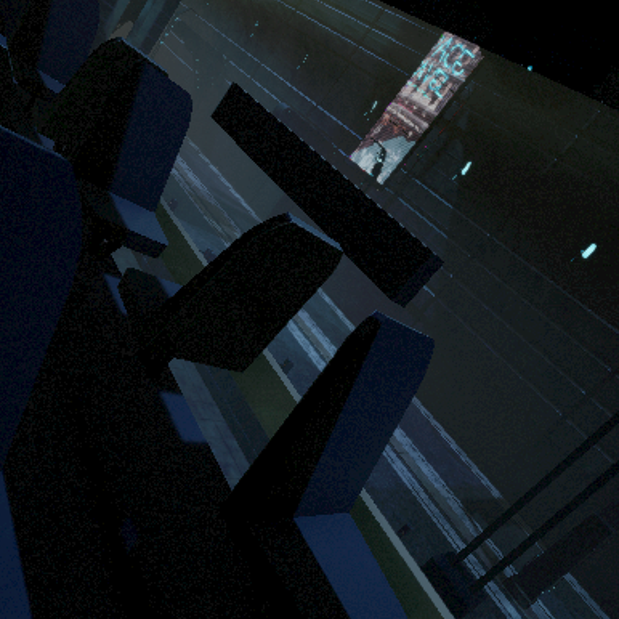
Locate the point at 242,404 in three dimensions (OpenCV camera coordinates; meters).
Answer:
(-1.14, 1.66, 8.75)

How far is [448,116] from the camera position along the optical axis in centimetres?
2055

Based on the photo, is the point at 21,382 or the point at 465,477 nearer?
the point at 21,382

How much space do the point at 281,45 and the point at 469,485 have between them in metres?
24.8

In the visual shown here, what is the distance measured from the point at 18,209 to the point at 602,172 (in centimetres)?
1886

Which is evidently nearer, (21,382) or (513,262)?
(21,382)

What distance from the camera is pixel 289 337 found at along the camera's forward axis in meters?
14.6

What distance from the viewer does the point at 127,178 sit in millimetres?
2899

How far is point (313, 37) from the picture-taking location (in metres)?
26.9

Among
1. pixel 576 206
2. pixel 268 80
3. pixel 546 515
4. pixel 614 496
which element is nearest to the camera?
pixel 614 496

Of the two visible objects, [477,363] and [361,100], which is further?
[361,100]

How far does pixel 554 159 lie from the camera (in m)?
17.5

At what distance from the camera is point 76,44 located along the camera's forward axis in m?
4.15

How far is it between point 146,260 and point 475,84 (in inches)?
595

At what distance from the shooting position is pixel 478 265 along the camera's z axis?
1811 centimetres

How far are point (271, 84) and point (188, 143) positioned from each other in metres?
5.88

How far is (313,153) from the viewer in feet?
8.65

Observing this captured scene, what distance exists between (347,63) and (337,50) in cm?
93

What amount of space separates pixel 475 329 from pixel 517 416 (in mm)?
3259

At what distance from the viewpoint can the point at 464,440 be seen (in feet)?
55.8

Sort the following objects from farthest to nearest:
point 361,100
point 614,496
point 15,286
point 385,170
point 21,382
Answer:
1. point 361,100
2. point 385,170
3. point 614,496
4. point 21,382
5. point 15,286

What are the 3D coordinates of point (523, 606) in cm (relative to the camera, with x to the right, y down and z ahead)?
(446, 620, 1030)

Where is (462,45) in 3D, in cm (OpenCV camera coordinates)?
(612, -1047, 2109)
